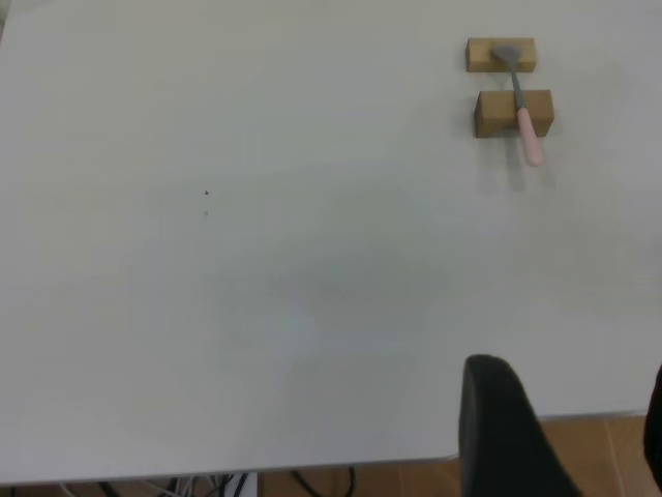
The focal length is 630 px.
- the spoon located at <522, 104> depth value: 54.3 centimetres
- spatial distance the spoon located at <522, 104> to the surface at <629, 142>: 10.4 centimetres
- depth reading for the surface at <62, 264>: 53.0 centimetres
- the surface at <228, 413> vs the surface at <278, 118> farther: the surface at <278, 118>
- the surface at <594, 346> or the surface at <216, 20> farther away: the surface at <216, 20>
- sensor-to-surface at <300, 296> distance: 51.0 centimetres
- lens-to-surface at <629, 142> distance: 56.1 centimetres
